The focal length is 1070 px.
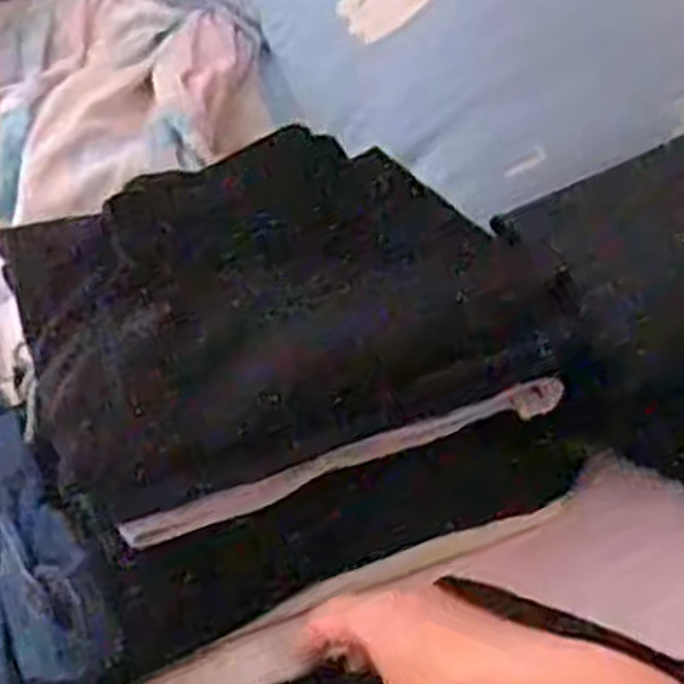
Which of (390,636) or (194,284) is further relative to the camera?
(194,284)

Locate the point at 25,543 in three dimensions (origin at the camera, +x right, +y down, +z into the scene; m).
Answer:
(-0.189, 0.121, 0.627)

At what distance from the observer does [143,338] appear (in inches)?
25.53

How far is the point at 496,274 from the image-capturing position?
71.0 cm

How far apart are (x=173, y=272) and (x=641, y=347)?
0.308 meters

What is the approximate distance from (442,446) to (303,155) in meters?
0.244

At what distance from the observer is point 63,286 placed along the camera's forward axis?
65.6cm

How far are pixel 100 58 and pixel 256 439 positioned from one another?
665 mm

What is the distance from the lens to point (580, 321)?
2.347ft

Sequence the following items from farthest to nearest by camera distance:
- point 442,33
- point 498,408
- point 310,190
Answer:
point 442,33 → point 310,190 → point 498,408

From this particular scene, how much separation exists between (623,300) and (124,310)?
0.323 metres

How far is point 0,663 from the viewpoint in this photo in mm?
558

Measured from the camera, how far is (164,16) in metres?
1.209

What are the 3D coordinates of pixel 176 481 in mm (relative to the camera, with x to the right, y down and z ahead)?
(-98, 82, 627)

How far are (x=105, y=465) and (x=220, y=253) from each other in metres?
0.166

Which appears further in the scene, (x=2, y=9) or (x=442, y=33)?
(x=2, y=9)

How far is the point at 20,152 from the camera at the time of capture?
3.240ft

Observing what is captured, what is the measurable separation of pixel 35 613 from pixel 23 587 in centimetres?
2.5

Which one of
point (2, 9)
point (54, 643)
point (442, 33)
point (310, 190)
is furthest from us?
point (2, 9)

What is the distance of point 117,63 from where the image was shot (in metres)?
1.154

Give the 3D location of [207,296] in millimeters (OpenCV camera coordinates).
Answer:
(-86, -29, 676)

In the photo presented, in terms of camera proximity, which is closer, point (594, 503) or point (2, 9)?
point (594, 503)

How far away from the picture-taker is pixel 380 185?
770 mm
